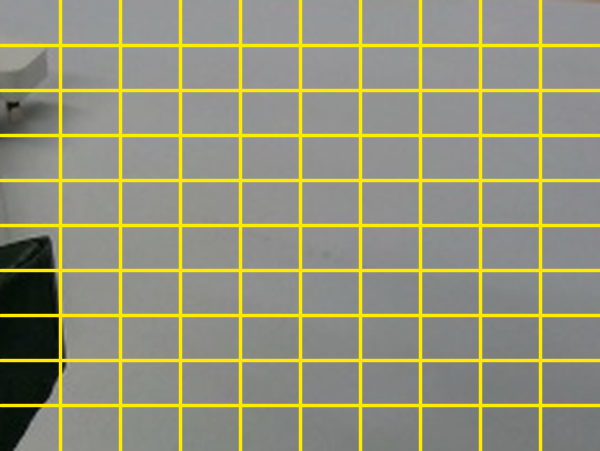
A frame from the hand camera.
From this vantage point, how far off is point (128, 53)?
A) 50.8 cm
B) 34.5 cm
B
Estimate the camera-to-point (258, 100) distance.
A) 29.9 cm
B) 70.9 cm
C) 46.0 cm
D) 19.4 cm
A
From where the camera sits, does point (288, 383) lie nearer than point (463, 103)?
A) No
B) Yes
B
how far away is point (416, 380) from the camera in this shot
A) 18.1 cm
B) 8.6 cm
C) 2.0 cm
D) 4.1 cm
A
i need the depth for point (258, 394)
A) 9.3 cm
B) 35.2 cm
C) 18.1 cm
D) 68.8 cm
C
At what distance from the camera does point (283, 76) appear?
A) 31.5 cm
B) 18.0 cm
A
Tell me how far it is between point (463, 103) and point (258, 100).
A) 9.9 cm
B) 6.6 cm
A
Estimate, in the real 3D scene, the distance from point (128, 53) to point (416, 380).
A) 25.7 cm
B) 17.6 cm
A
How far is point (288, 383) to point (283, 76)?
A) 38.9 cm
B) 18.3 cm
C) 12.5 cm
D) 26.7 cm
B
